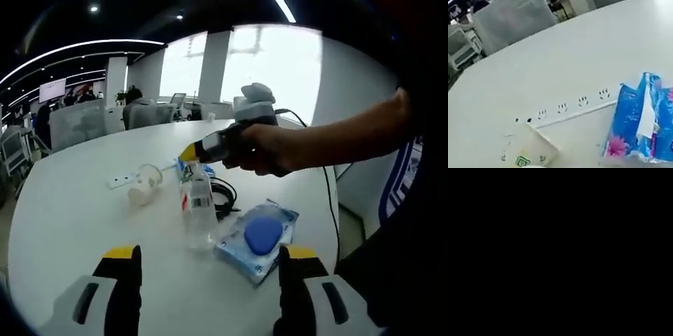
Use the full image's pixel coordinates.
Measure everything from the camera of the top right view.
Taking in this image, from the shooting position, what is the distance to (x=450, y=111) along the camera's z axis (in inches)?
22.10

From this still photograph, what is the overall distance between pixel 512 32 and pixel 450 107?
58.0 cm

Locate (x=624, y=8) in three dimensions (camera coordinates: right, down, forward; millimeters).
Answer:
(283, -322, 678)

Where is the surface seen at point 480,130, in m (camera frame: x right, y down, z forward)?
(-0.193, 0.116, 0.392)

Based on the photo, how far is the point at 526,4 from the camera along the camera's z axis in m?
0.943

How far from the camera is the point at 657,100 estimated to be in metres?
0.226

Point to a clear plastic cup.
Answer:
[529, 147]

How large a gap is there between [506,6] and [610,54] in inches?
30.72

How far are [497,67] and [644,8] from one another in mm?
654

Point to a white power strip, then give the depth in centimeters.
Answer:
[567, 108], 34.2 centimeters

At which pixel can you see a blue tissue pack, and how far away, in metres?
(646, 119), 0.180 metres

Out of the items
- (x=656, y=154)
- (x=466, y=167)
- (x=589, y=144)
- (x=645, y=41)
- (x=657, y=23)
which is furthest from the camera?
(x=657, y=23)

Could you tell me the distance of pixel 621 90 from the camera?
0.284 metres

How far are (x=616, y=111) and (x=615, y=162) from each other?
0.078m

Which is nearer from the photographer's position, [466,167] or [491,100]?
[466,167]

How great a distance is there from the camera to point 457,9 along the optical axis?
10.583 ft

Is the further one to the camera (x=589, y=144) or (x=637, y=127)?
(x=589, y=144)

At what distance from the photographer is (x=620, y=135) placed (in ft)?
0.728

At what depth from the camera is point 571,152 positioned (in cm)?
25.8

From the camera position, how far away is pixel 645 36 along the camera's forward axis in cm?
44.1
